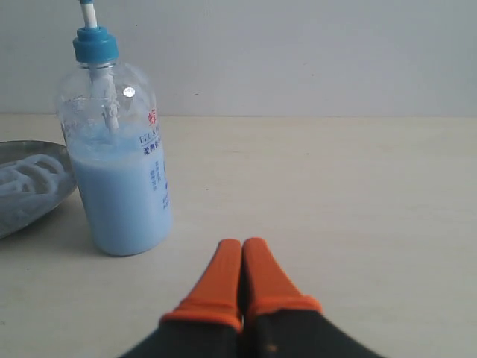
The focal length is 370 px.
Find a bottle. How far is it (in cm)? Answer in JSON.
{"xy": [106, 111], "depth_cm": 31.4}
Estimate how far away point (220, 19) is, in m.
0.601
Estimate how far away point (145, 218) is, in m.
0.373
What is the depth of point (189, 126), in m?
0.657
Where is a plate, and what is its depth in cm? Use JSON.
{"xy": [37, 178], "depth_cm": 51.5}
